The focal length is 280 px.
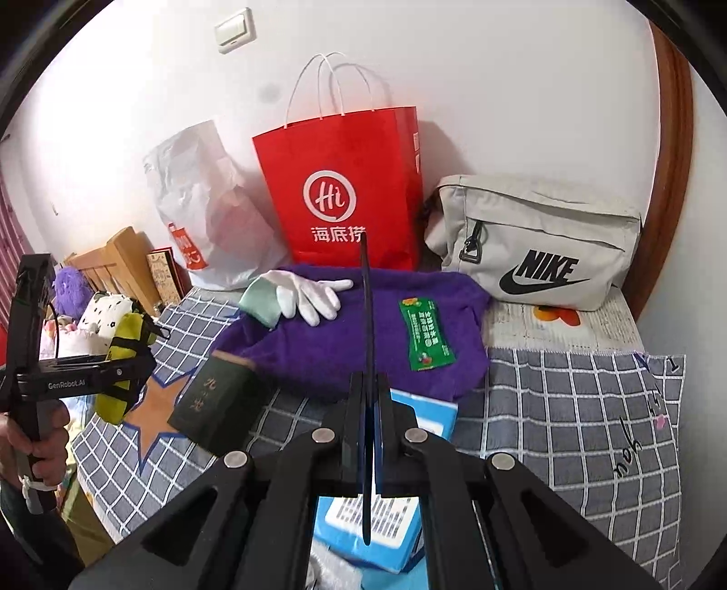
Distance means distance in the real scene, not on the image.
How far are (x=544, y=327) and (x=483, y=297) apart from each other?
0.108 m

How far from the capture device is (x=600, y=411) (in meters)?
0.238

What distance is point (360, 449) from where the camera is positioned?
68mm

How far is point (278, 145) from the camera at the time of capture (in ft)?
1.147

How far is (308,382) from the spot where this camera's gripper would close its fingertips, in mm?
198

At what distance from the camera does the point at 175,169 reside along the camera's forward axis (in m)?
0.322

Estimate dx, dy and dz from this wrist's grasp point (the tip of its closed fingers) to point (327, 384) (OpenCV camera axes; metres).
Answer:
(-0.047, 0.047, 0.171)

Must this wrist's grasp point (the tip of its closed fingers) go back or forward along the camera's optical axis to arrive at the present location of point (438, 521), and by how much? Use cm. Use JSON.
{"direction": "back", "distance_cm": 8.7}

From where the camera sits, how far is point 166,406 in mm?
328

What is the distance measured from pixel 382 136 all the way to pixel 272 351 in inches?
12.94

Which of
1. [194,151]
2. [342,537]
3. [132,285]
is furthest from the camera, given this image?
[132,285]

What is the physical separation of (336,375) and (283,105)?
476mm

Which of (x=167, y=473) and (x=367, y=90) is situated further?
(x=367, y=90)

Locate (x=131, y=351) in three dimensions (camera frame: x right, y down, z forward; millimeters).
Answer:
(-210, 37, 177)

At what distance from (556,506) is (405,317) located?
14.04 inches

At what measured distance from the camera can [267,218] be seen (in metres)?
0.522

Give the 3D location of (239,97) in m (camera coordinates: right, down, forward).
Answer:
(-0.259, -0.420, 0.392)

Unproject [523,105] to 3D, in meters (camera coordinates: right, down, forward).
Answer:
(0.244, -0.323, 0.305)

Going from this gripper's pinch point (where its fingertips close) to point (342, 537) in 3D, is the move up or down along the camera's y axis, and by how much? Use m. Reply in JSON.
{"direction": "down", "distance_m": 0.141}

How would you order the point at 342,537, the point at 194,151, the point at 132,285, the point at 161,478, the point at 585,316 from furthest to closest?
1. the point at 132,285
2. the point at 585,316
3. the point at 194,151
4. the point at 161,478
5. the point at 342,537

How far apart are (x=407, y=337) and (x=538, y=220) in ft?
0.803

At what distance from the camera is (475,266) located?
380 mm

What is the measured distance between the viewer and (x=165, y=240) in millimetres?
734

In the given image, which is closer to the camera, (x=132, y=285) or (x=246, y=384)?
(x=246, y=384)

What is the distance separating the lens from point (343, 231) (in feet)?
1.392

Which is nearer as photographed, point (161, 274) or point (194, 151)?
point (194, 151)

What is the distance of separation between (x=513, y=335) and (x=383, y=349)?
0.600ft
